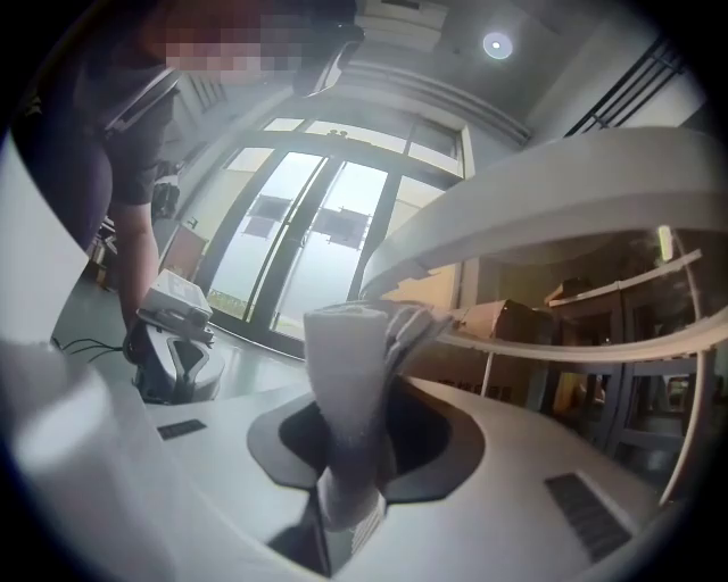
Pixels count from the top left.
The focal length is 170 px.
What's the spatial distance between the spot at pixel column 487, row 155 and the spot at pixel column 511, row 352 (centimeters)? Around 320 cm.
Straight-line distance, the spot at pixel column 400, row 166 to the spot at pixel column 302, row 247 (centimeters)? Around 174 cm.
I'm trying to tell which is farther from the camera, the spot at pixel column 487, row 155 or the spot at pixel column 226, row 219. The spot at pixel column 487, row 155.
